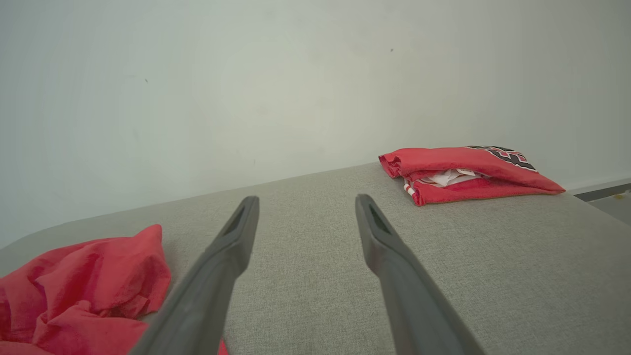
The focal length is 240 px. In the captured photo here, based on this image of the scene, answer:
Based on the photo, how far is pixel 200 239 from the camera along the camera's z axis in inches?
12.77

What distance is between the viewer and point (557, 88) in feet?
1.92

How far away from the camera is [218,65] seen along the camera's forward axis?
0.55 m

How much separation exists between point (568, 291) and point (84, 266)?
1.452 ft

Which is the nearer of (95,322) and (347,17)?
(95,322)

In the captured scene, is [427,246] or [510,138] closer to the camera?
[427,246]

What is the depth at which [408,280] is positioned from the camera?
2.69 inches

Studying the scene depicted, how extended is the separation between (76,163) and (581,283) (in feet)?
3.27

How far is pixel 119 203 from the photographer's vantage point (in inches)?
27.00

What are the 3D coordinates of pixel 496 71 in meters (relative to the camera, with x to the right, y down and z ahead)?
(0.436, -0.302, 0.570)

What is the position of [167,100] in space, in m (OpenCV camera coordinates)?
(-0.358, -0.232, 0.576)

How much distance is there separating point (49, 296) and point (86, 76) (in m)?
0.59

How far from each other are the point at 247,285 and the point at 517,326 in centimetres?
23.3

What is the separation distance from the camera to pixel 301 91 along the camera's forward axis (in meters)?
0.58

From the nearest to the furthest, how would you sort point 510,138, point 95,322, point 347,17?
point 95,322
point 347,17
point 510,138

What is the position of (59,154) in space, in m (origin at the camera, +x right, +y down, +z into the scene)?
(-0.691, -0.114, 0.619)

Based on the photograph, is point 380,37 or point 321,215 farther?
point 380,37

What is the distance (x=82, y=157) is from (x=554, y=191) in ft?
3.28

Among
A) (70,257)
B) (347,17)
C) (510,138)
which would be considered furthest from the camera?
(510,138)

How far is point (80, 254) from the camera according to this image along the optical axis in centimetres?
23.9

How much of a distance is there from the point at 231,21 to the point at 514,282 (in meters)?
0.65

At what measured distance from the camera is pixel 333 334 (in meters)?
0.19

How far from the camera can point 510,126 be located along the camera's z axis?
628 millimetres
